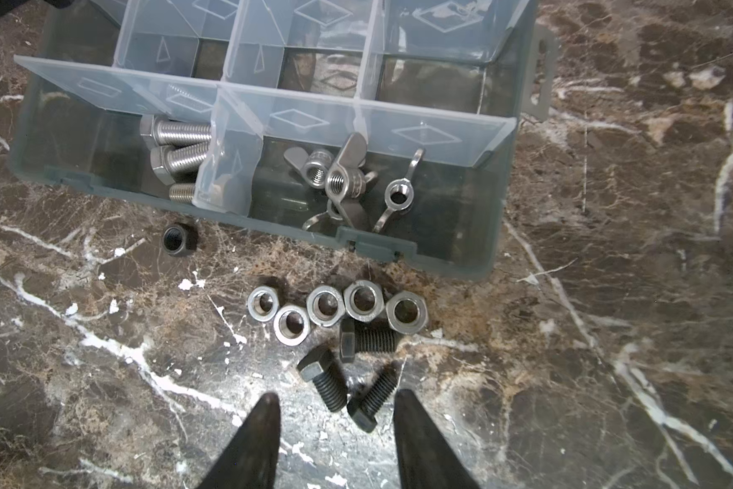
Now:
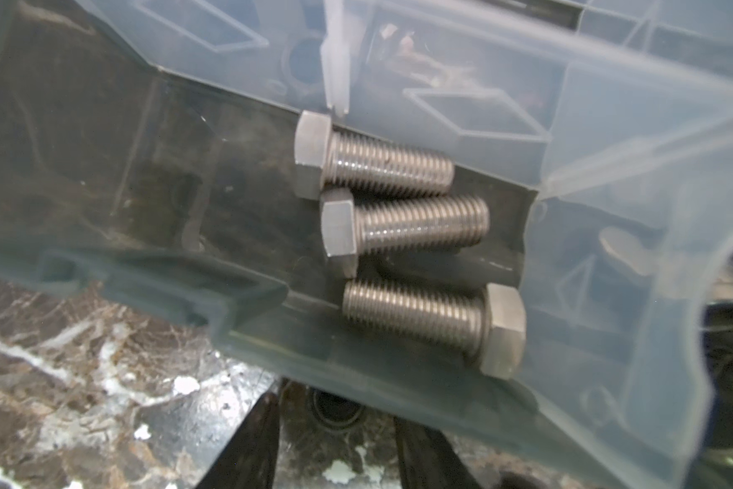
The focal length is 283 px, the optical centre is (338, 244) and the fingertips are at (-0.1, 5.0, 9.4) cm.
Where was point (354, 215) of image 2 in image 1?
[165, 152]
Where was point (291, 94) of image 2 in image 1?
[149, 110]
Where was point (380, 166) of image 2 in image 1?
[179, 132]
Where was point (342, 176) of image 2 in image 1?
[166, 139]
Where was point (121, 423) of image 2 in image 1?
[93, 273]
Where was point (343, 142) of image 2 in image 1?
[163, 125]
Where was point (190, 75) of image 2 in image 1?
[116, 109]
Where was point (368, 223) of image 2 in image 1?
[172, 156]
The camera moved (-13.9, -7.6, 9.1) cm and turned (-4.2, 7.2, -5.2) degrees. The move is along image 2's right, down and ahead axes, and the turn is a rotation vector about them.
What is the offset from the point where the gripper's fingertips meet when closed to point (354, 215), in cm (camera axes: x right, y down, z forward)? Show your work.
In image 1: (165, 152)
Lens distortion: small
Without the rotation = (165, 152) rotated by (4.2, -7.2, 5.2) degrees = (117, 100)
Parallax in x = 117 - 354 = -237 px
Pixels from centre = 117 - 338 = -221 px
Depth = (focal length × move right - pixels from centre × move ahead) / parallax = (283 × (-13.9) - (-221) × 9.1) / (-237) = (-3933.7 - (-2011.1)) / (-237) = -1922.6 / (-237) = 8.1 cm
Right of the camera = (x - centre x) × depth / focal length = (354 - 338) × 8.1 / 283 = 0.5 cm
Down from the camera = (y - centre y) × depth / focal length = (215 - 244) × 8.1 / 283 = -0.8 cm
Offset = (right, down, depth) - fingertips = (0.5, -0.8, 8.1) - (-0.1, 5.0, 9.4) = (0.6, -5.8, -1.3) cm
Would the fingertips close on that exact spot? no
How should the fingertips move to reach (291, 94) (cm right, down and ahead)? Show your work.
In image 1: (149, 110)
Lens distortion: small
Without the rotation = (149, 110) rotated by (4.2, -7.2, 5.2) degrees = (99, 47)
Parallax in x = 99 - 291 = -192 px
Pixels from centre = 99 - 338 = -239 px
Depth = (focal length × move right - pixels from centre × move ahead) / parallax = (283 × (-13.9) - (-239) × 9.1) / (-192) = (-3933.7 - (-2174.9)) / (-192) = -1758.8 / (-192) = 9.2 cm
Right of the camera ≈ -1.5 cm
Down from the camera ≈ -4.6 cm
Offset = (right, down, depth) - fingertips = (-1.5, -4.6, 9.2) - (-0.1, 5.0, 9.4) = (-1.4, -9.6, -0.2) cm
Would the fingertips close on that exact spot? no
